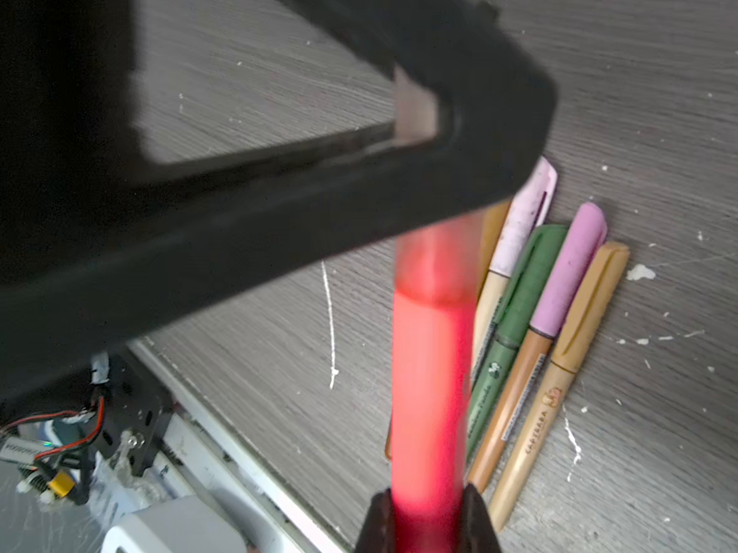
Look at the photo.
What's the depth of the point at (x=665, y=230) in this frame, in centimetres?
17.0
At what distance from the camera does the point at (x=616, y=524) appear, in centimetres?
17.0
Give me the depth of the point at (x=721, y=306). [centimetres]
15.6
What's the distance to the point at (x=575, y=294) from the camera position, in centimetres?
17.9
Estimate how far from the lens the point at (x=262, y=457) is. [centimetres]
28.6
